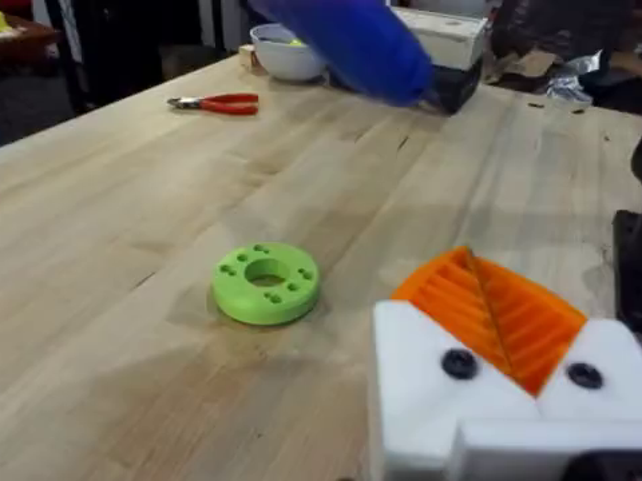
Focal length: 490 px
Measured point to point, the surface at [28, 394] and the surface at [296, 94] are 61 centimetres apart.
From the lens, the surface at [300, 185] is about 57 centimetres away.
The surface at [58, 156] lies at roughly 59 centimetres from the camera.
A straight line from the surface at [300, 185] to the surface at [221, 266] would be 19 centimetres long.
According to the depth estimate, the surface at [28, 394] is 33 centimetres from the camera.
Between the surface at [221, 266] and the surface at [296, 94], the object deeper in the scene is the surface at [296, 94].
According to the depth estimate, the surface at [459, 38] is 74 centimetres from the camera.
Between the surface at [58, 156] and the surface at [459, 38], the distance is 58 centimetres.
